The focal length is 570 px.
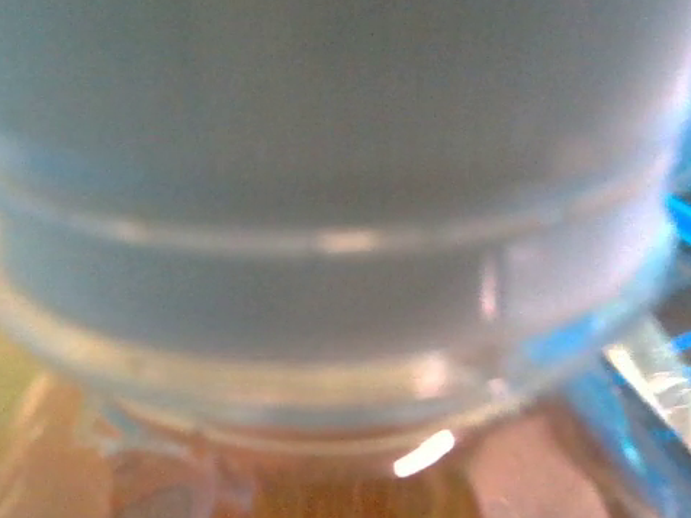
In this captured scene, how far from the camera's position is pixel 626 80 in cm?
16.3

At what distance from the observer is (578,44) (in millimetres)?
151

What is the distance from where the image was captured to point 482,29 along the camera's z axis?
142mm

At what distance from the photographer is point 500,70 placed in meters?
0.15

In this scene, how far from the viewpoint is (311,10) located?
0.13 meters

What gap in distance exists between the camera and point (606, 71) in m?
0.16
